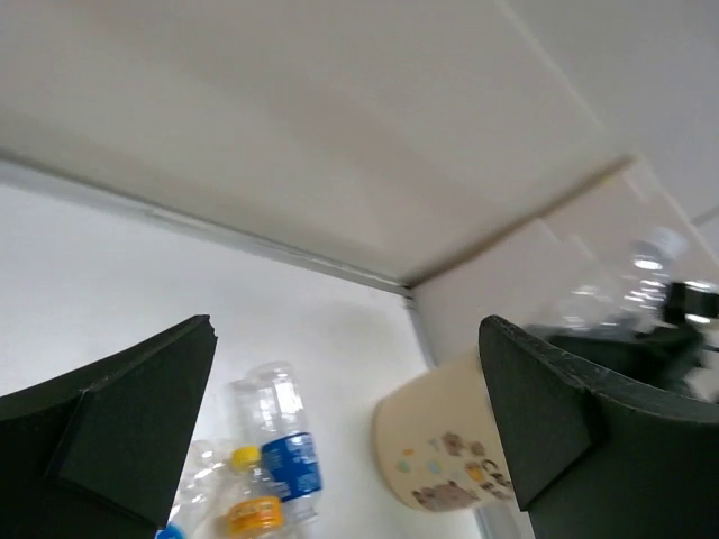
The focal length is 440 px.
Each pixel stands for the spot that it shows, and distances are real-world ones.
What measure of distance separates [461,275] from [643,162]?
437 millimetres

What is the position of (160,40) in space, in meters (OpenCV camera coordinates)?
(-0.210, -0.244, 0.451)

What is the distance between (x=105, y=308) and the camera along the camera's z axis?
19.56 inches

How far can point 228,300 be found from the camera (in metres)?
0.63

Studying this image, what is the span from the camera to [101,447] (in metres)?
0.09

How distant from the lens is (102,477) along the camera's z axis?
0.284 ft

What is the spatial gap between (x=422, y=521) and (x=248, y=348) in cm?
39.2

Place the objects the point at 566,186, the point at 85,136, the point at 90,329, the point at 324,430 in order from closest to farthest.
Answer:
the point at 90,329, the point at 85,136, the point at 324,430, the point at 566,186

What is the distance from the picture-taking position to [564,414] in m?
0.09

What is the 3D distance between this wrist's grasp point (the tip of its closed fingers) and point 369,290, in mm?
774

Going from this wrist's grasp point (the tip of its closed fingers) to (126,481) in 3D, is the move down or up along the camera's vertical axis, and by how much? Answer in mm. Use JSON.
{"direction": "down", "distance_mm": 29}

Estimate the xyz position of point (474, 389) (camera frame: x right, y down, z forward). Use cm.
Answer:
(14.9, 15.1, 58.5)

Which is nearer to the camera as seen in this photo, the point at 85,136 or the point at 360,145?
the point at 85,136

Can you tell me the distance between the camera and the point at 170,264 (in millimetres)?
592

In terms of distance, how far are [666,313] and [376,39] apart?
1.390ft

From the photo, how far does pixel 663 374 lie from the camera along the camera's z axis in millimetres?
333

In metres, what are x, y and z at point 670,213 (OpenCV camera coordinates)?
(0.582, -0.118, 0.824)

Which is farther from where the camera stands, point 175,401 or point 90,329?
point 90,329

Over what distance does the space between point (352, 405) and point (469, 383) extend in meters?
0.21

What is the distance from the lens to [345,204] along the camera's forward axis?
762mm

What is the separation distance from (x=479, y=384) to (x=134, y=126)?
541 mm

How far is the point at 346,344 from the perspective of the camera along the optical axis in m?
0.78

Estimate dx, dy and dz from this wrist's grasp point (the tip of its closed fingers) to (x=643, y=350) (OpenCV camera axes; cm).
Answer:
(22.4, 4.2, 18.9)

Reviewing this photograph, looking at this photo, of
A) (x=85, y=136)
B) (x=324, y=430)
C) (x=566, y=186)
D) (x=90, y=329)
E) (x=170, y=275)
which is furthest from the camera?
(x=566, y=186)

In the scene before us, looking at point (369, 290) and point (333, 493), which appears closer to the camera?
point (333, 493)

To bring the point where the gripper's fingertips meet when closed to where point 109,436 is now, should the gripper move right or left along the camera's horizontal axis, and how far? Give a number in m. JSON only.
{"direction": "left", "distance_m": 0.046}

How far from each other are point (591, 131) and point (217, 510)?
822 millimetres
